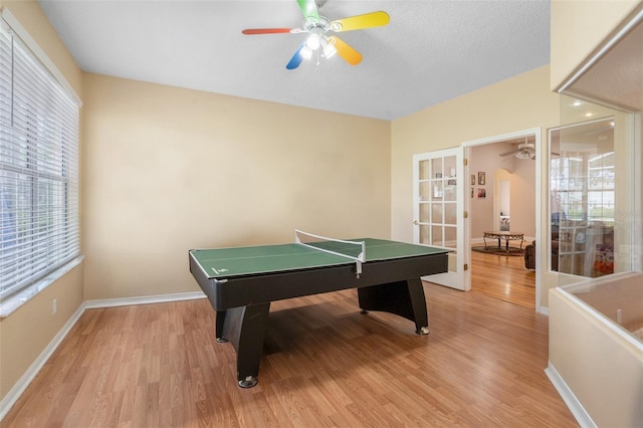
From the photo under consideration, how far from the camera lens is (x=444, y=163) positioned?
4.45 meters

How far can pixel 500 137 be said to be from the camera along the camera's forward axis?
369 cm

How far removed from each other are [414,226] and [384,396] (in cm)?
339

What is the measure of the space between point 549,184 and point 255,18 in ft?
11.0

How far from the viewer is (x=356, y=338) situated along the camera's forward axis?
270cm

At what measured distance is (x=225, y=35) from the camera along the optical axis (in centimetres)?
266

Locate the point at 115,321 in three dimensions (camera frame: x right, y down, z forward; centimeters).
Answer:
(-210, 109, 308)

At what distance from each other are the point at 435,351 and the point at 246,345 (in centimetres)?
150

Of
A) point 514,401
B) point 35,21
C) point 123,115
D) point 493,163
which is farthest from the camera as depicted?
point 493,163

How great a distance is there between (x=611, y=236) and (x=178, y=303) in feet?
13.7

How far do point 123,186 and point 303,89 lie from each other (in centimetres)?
247

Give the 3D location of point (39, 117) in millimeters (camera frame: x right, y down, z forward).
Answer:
(-2181, -750, 2352)

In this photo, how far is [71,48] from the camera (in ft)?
9.44

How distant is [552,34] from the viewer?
6.72 ft

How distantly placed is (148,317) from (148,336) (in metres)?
0.50

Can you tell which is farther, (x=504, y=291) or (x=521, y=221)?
(x=521, y=221)

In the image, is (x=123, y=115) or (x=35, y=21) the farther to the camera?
(x=123, y=115)

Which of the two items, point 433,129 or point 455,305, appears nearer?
point 455,305

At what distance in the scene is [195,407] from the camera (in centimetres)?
178

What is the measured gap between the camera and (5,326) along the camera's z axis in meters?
1.77

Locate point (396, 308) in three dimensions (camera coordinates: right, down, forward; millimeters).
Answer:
(729, 925, 2959)

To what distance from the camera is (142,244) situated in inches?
143

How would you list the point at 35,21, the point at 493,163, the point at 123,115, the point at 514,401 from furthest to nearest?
the point at 493,163, the point at 123,115, the point at 35,21, the point at 514,401
